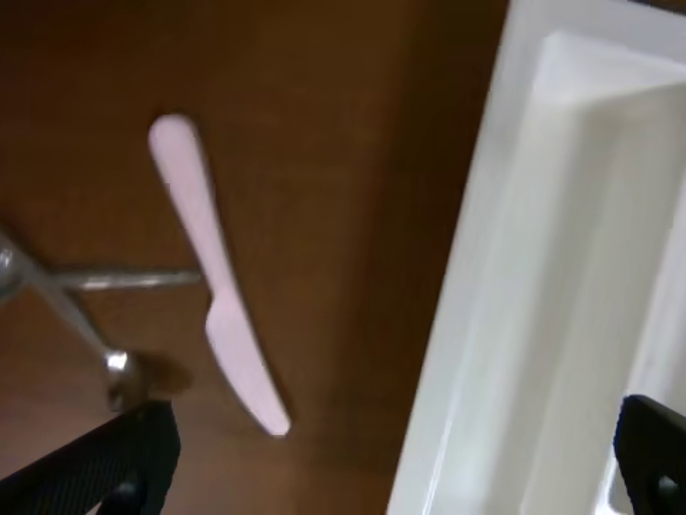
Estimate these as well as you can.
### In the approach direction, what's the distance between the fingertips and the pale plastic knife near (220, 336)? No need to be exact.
0.13 meters

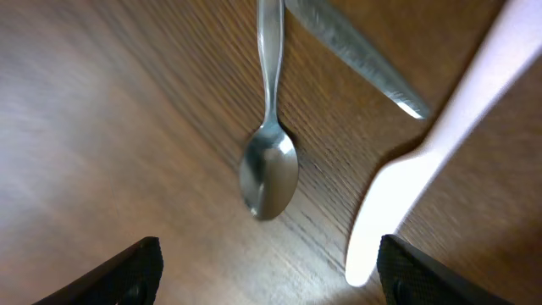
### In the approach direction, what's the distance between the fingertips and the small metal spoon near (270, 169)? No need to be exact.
0.04 meters

